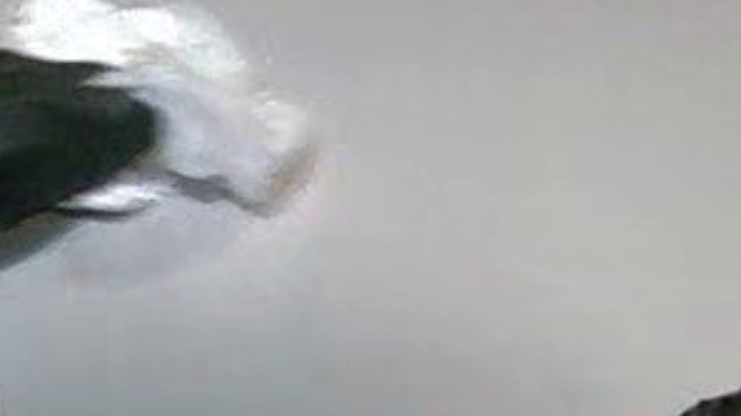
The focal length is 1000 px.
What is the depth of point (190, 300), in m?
0.193
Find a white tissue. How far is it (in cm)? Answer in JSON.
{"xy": [230, 138], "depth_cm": 21.5}
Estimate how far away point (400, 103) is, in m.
0.240
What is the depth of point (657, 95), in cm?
23.7
